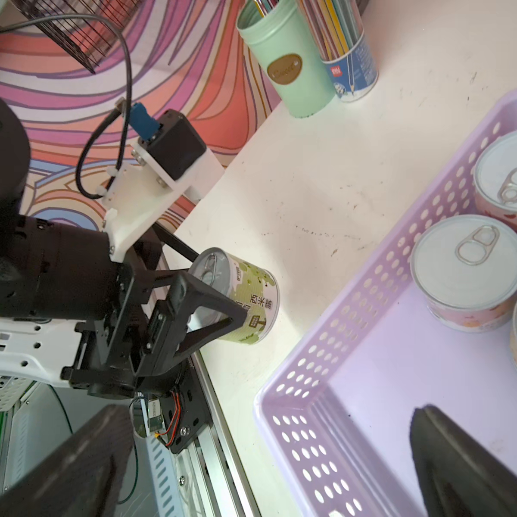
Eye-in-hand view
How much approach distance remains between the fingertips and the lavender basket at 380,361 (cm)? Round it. 15
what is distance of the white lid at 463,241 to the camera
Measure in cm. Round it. 23
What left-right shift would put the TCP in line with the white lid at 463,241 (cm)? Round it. 15 to the right
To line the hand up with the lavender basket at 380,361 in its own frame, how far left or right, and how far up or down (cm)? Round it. 10 to the right / 13 down
